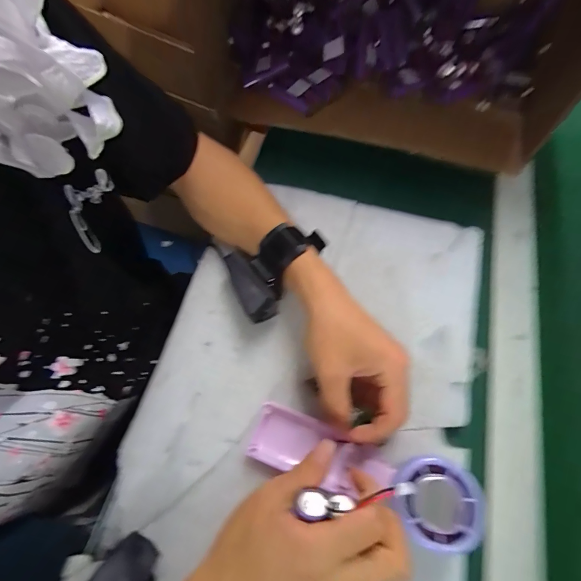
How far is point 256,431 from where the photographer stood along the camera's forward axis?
28.1 centimetres

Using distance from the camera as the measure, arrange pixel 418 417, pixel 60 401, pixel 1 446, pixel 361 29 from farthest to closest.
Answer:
pixel 361 29 > pixel 418 417 > pixel 60 401 > pixel 1 446

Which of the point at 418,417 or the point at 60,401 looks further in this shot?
the point at 418,417

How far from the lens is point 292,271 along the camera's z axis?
0.910ft

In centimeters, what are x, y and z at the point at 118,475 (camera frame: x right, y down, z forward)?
(-14.0, 15.0, 26.8)

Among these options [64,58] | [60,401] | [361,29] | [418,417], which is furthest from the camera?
[361,29]

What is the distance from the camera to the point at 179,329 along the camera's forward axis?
0.31 m

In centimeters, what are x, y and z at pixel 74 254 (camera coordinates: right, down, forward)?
(-17.0, -2.9, 25.9)

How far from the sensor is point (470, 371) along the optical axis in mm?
310

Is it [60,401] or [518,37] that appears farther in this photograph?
[518,37]

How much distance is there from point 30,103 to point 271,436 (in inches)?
11.16

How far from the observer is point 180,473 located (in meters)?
0.27

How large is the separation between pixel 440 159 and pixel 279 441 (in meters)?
0.38

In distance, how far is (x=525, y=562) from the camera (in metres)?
0.25

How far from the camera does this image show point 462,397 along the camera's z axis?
0.30 meters

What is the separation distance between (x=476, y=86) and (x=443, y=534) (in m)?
0.51

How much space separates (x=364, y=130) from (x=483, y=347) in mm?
300

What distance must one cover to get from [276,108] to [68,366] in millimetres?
384

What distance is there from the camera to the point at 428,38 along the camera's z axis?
41.7 cm

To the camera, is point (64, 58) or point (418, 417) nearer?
point (64, 58)

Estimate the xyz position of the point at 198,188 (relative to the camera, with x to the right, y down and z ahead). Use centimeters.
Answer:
(-9.2, -10.1, 32.8)

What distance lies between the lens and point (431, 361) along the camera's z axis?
0.31 meters

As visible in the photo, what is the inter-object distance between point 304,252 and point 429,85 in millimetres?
345
